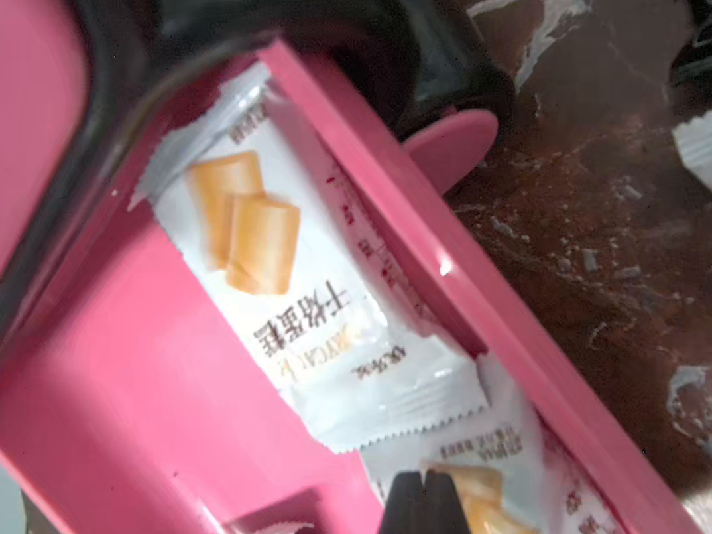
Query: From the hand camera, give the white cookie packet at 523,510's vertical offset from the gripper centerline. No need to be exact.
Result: Down: 3 millimeters
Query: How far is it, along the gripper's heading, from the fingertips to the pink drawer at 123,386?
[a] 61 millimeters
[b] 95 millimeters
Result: a
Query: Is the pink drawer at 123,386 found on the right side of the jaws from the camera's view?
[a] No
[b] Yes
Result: a
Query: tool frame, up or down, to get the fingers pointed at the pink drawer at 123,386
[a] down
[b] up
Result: a
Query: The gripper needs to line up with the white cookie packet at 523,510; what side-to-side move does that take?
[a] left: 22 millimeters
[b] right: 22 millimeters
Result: b
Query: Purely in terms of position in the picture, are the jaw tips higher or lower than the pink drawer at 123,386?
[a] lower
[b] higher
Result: a
